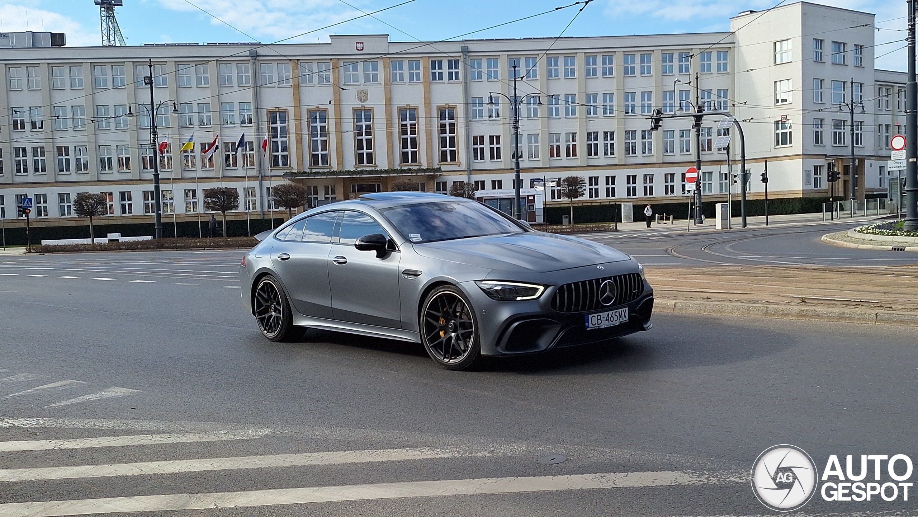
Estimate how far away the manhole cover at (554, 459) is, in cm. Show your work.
Edge pixels: (538, 461), (566, 457)
True size ~ 15.4 cm
Size in pixels = sqrt((566 - 538)**2 + (461 - 457)**2) = 28 px
Focal length ~ 860 px
Distance from the camera = focal length * true size / size in pixels = 860 * 15.4 / 28 = 473.0 cm
